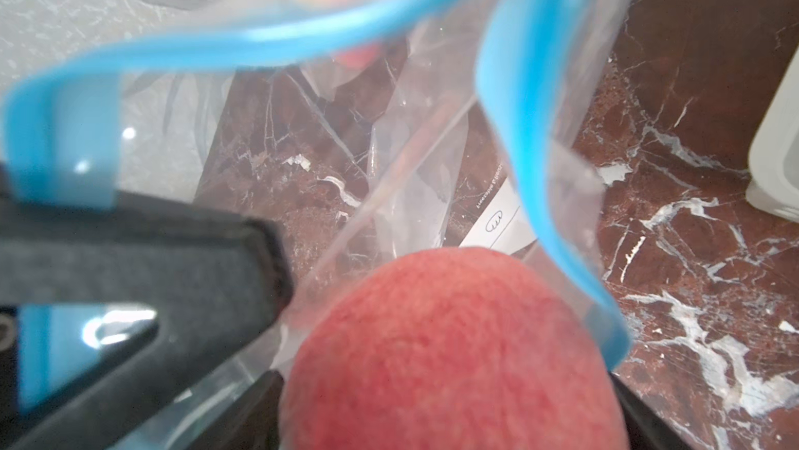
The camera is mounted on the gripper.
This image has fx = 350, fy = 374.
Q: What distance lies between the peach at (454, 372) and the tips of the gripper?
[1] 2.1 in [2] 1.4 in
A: 2
